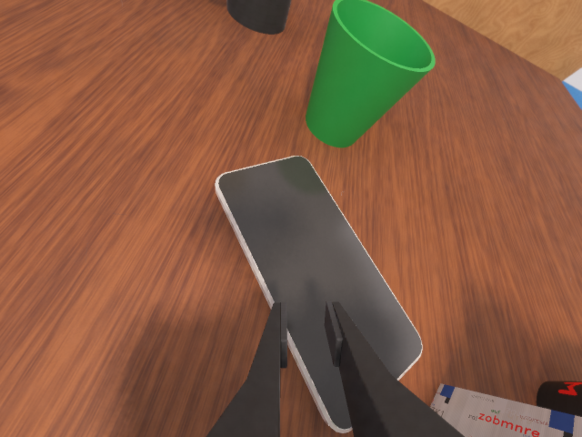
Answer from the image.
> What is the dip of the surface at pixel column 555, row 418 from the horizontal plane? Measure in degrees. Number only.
90
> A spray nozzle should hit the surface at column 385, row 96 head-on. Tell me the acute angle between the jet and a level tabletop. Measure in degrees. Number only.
9
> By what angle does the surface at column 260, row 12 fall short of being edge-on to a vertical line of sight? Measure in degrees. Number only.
0
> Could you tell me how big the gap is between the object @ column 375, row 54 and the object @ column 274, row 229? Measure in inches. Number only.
1.3
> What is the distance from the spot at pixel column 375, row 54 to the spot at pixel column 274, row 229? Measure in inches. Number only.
4.6
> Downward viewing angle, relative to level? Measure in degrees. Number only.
59
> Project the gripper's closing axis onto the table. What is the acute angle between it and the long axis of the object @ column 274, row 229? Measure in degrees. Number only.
61
